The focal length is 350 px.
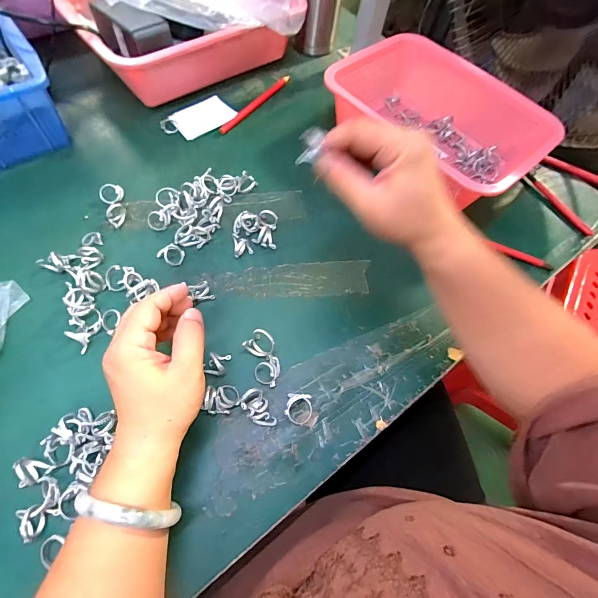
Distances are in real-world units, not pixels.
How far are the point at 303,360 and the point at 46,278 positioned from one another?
0.909ft

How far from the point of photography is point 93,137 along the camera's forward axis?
454mm

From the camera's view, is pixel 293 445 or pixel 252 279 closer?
pixel 293 445

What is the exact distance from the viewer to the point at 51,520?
0.265 metres

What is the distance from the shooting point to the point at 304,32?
555mm

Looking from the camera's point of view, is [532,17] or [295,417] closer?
[295,417]

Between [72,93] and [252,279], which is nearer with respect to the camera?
[252,279]

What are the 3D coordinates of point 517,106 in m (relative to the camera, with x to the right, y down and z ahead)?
(0.283, -0.249, 0.449)

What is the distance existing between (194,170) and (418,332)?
0.336 metres

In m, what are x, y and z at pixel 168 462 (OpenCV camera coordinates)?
(-0.089, 0.112, 0.237)

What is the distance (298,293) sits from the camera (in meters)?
0.375

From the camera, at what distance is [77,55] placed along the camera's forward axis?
0.498m

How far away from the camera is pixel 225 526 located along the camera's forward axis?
274 mm

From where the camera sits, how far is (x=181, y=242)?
0.383m

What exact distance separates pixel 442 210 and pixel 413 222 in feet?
0.076

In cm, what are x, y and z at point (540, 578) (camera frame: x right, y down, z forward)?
(12.5, 14.5, 17.9)

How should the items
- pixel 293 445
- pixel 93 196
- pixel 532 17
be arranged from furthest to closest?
pixel 532 17 → pixel 93 196 → pixel 293 445

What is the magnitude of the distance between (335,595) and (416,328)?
24.0 cm

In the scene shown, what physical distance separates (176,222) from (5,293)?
0.180 metres

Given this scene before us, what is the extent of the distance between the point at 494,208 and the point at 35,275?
1.875 ft

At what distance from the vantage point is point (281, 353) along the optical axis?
34.5cm

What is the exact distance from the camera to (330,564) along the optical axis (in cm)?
23.8

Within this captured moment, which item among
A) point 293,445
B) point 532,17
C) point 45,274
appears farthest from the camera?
point 532,17
